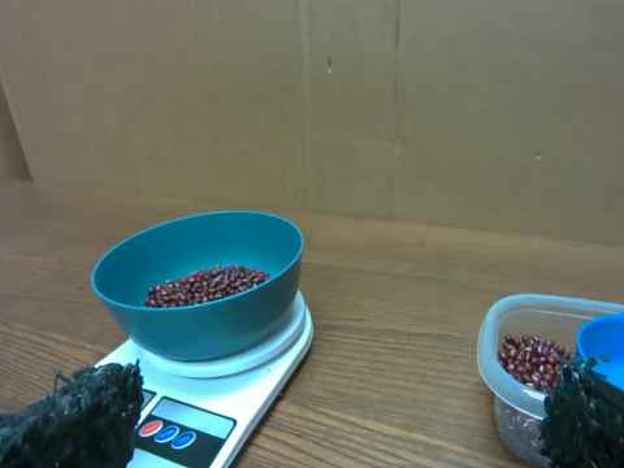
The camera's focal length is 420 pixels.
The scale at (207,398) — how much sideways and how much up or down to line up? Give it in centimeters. left by 10.7cm / down by 17.1cm
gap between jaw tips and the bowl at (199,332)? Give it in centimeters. approx. 22.7cm
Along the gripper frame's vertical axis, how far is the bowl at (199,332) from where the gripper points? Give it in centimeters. down by 11.4cm
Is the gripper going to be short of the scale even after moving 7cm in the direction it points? yep
